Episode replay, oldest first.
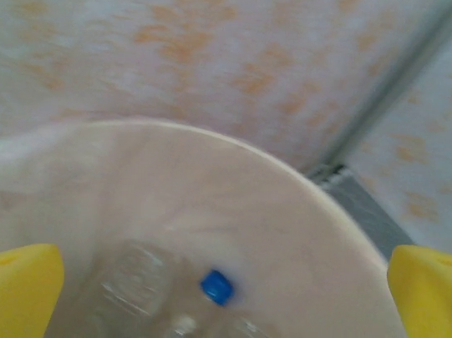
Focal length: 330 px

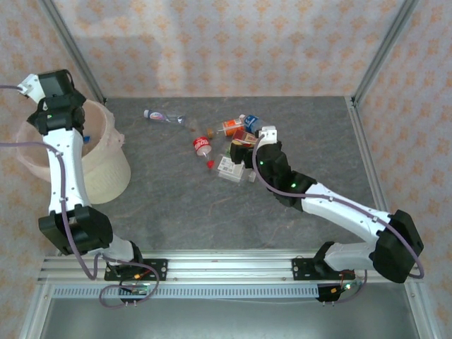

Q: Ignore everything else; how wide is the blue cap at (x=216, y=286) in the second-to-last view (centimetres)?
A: 3.0 cm
